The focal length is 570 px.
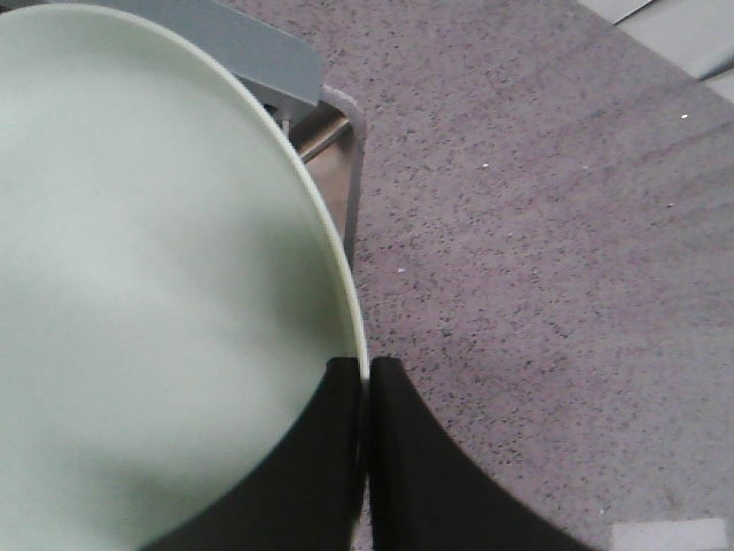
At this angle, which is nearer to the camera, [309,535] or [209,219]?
[309,535]

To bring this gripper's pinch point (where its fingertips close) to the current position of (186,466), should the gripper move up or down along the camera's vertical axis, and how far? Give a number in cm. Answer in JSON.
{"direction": "down", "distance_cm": 2.1}

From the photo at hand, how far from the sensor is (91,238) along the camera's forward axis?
0.152m

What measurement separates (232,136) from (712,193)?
1.886 feet

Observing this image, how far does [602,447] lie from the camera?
1.321ft

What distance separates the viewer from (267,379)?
5.53 inches

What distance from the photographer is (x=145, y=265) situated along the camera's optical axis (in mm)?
149

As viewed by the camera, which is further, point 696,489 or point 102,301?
point 696,489

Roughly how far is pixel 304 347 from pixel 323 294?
0.014 meters

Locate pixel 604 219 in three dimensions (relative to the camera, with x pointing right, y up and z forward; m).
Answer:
(0.195, 0.033, 0.466)

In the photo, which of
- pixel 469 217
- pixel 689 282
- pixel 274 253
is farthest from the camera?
pixel 689 282

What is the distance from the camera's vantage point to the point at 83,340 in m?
0.152

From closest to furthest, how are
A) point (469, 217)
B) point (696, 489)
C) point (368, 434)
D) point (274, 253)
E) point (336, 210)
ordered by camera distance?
point (368, 434) → point (274, 253) → point (336, 210) → point (469, 217) → point (696, 489)

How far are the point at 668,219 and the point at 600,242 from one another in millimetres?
107

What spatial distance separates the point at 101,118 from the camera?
150 mm

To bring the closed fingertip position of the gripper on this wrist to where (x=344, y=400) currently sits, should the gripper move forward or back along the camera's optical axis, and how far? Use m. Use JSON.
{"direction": "back", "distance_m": 0.024}

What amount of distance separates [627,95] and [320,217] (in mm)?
490

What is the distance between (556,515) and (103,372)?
316 mm

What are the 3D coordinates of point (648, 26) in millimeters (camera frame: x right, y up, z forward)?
(246, 204, 500)

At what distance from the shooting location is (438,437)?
0.281ft

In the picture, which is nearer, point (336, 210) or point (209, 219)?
point (209, 219)

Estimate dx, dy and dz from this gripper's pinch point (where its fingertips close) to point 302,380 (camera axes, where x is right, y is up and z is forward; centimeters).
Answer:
(-1.6, 0.1, 1.8)

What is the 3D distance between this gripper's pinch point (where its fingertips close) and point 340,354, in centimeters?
1.7

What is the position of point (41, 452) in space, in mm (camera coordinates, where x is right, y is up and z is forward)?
(-85, -50, 151)

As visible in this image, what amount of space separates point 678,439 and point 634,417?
0.055 m

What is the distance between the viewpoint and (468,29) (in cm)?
42.6

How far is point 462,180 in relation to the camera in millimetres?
389
